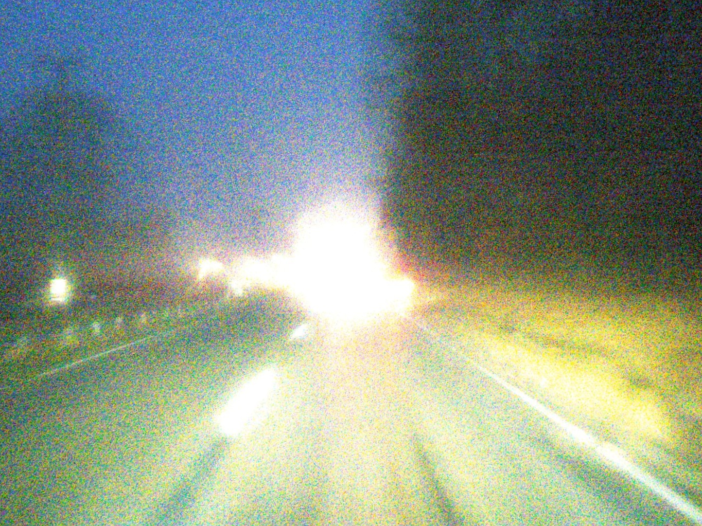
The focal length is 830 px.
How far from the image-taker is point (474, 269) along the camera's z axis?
49.9 meters

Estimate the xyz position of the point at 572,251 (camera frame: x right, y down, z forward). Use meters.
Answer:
(6.83, -0.33, 25.45)

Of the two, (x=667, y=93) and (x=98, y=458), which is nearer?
(x=98, y=458)

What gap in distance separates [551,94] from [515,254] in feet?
37.0

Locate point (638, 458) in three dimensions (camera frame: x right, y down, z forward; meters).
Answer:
(2.47, 1.60, 7.06)

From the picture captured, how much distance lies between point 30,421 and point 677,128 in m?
14.7

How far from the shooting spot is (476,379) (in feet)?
40.9

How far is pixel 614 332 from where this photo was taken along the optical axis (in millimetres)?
15153

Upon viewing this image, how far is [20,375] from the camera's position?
13.0 meters

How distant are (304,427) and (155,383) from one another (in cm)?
396

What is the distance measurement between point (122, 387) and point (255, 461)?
469 cm

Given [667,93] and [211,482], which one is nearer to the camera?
[211,482]

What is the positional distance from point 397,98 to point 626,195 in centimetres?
2208

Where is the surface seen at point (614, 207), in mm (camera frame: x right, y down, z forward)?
(6618, -1321, 20728)

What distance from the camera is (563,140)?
29183mm

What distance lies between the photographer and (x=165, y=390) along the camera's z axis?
1118 centimetres

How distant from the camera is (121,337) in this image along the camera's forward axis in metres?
19.2

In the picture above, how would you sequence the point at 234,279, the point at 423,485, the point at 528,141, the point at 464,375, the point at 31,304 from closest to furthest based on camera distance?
the point at 423,485, the point at 464,375, the point at 31,304, the point at 528,141, the point at 234,279

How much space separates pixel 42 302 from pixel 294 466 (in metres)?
17.5

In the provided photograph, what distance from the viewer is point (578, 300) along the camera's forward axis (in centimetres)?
2009

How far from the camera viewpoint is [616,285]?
20.4 meters

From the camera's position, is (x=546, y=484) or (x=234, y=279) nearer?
(x=546, y=484)

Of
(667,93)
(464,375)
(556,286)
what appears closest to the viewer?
(464,375)
